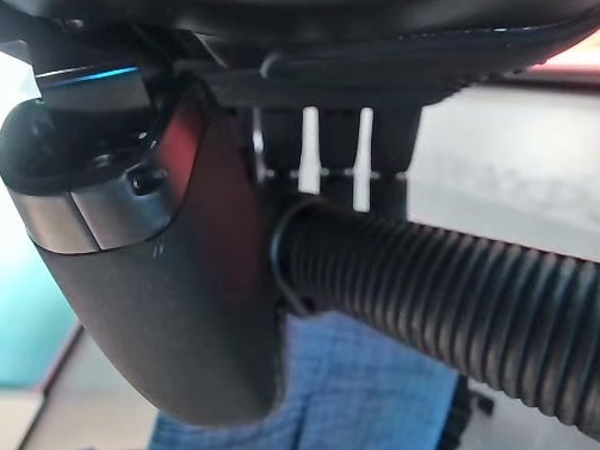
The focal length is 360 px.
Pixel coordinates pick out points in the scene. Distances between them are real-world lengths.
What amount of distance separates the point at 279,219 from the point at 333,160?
0.119 feet

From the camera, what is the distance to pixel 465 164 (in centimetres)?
95.7

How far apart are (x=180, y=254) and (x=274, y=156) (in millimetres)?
59

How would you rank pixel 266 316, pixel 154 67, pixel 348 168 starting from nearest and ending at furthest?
pixel 154 67, pixel 266 316, pixel 348 168

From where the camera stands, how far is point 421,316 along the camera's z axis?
74 millimetres

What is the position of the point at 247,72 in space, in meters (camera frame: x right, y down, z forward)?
(-0.010, -0.029, 0.068)

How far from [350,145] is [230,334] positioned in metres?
0.072

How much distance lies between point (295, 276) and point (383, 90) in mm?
47

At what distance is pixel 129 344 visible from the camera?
0.074 m

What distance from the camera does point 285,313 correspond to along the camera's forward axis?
9.3 centimetres

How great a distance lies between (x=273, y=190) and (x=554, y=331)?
0.247 ft

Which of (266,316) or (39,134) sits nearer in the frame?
(39,134)

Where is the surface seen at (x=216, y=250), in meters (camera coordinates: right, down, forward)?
(-0.017, 0.005, 0.071)

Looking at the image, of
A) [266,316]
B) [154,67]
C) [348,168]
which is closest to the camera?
[154,67]

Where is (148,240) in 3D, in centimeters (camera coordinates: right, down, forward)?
(-2.6, 0.3, 6.2)

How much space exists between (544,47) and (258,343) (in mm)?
81

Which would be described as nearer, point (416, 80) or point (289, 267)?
point (416, 80)

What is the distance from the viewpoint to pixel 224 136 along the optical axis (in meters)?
0.071

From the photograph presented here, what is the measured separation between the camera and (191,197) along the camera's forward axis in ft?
0.212

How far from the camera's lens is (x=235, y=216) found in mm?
75

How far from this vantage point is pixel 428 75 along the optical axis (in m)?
0.064

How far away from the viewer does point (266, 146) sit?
4.46 inches

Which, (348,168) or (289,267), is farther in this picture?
(348,168)
